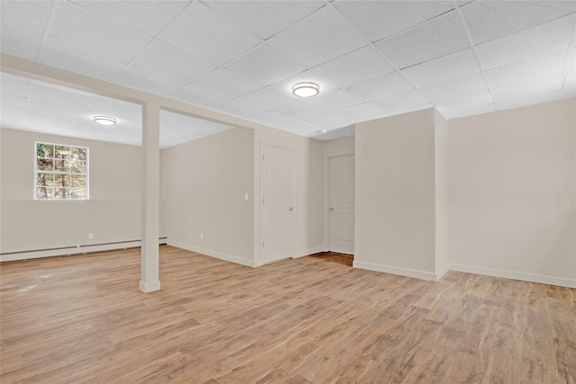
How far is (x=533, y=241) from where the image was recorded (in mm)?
4113

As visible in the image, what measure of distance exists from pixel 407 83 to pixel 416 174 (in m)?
1.58

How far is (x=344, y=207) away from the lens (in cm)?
630

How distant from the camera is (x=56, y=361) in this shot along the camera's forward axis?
2105 mm

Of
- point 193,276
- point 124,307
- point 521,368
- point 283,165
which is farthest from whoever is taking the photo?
point 283,165

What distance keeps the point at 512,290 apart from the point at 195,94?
5004 mm

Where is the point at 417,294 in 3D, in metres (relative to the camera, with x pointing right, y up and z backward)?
(1.66, -1.32, -3.60)

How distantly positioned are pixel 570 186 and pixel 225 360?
4.92 metres

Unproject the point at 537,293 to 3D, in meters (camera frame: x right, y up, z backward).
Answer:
(3.22, -1.31, -3.61)

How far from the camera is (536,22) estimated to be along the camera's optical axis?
86.7 inches

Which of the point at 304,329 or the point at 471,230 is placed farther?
the point at 471,230

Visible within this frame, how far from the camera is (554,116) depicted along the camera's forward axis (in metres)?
3.99

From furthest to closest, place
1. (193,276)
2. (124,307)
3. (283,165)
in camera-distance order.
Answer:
(283,165), (193,276), (124,307)

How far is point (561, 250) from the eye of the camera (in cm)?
393

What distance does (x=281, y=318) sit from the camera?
2.87m

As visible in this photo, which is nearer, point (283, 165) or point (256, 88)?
point (256, 88)

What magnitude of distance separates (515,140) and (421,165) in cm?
144

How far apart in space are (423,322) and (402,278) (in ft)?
5.22

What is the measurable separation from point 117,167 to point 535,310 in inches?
328

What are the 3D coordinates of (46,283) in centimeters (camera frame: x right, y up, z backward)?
(-351, -133, -407)

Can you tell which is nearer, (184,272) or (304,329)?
(304,329)

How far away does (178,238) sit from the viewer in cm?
713

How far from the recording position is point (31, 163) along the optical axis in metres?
5.90
